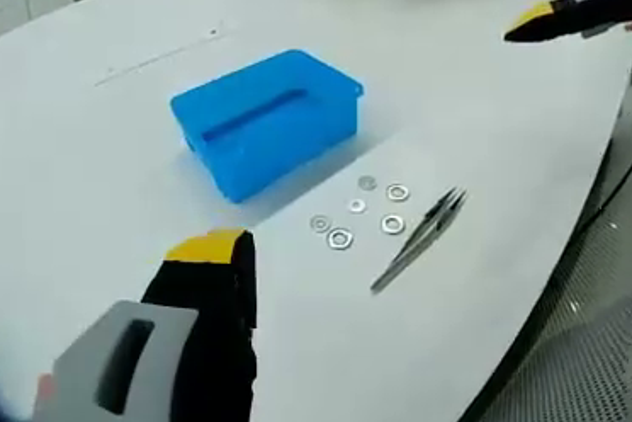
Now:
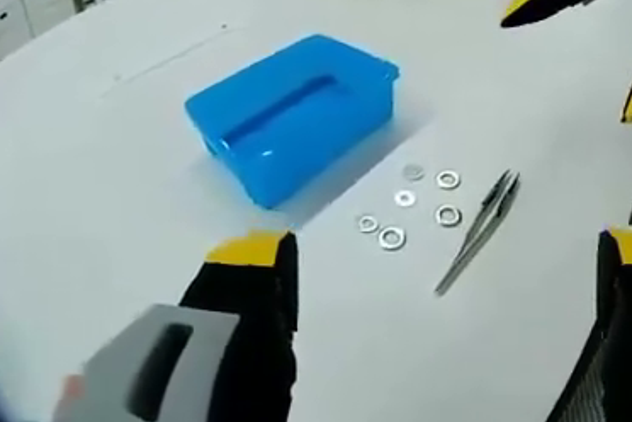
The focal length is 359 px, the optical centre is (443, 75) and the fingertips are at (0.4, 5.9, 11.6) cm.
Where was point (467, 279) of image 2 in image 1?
[404, 283]
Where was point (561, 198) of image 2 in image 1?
[503, 216]
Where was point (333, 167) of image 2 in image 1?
[297, 171]
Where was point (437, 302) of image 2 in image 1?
[375, 301]
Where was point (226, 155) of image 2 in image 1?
[203, 152]
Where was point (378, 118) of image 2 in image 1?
[343, 130]
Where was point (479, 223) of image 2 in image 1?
[419, 234]
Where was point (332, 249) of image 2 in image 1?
[286, 245]
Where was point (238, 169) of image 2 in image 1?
[213, 165]
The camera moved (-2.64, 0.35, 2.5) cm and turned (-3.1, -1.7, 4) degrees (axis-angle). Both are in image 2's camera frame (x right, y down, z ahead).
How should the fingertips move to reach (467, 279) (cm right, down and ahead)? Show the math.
Match in image 1: (404, 283)
Lens distortion: too large to triangulate
Depth by eye ≈ 20.2 cm
Right of the camera ≈ 1.5 cm
Down from the camera ≈ 13.0 cm
Offset = (right, down, depth) − fingertips = (1.5, 13.0, 20.2) − (0.4, 5.9, 11.6) = (1.1, 7.1, 8.6) cm
Between the fingers? no
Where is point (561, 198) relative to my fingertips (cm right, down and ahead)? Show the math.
Match in image 1: (503, 216)
Lens distortion: too large to triangulate
Depth by eye ≈ 26.2 cm
Right of the camera ≈ 9.3 cm
Down from the camera ≈ 9.7 cm
Offset = (right, down, depth) − fingertips = (9.3, 9.7, 26.2) − (0.4, 5.9, 11.6) = (8.9, 3.8, 14.6) cm
Between the fingers? no
